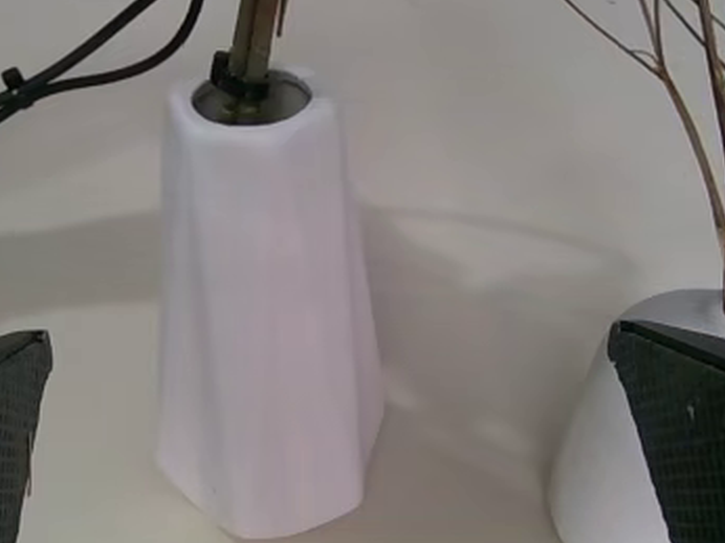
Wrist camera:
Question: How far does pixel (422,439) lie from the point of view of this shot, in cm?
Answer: Somewhere near 31.6 centimetres.

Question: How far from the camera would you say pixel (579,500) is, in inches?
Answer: Roughly 10.4 inches.

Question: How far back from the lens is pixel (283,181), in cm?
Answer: Approximately 18.9 centimetres.

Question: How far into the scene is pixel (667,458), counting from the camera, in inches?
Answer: 3.8 inches, roughly.

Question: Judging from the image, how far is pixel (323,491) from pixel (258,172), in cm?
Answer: Somewhere around 10.8 centimetres.

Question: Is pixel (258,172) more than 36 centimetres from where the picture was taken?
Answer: Nope.

